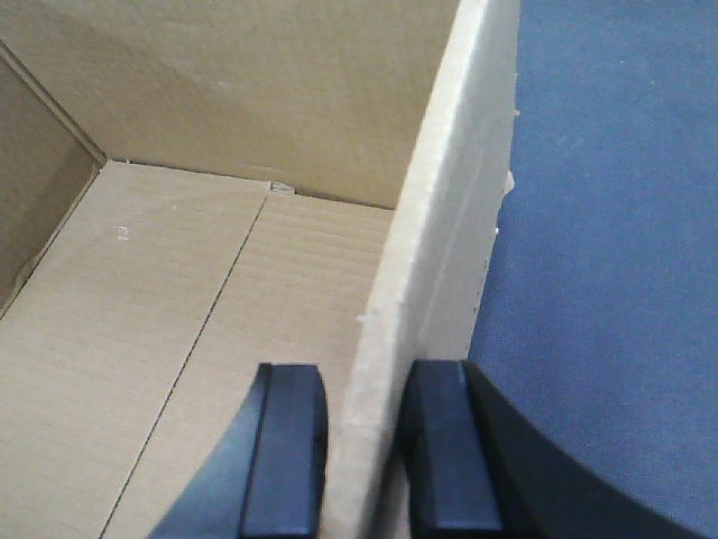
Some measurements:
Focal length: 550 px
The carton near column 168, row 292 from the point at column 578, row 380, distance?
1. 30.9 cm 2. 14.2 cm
1
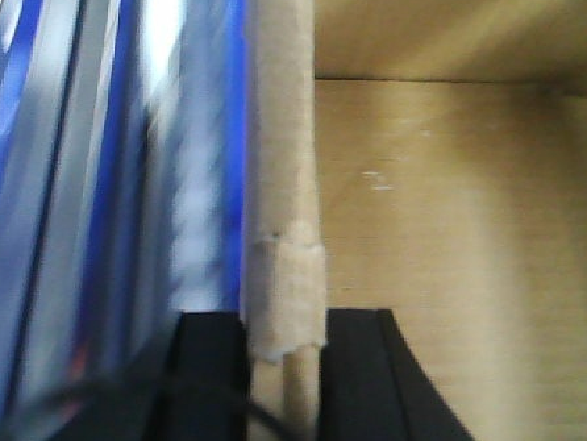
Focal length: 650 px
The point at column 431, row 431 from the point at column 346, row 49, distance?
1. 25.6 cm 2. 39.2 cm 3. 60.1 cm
1
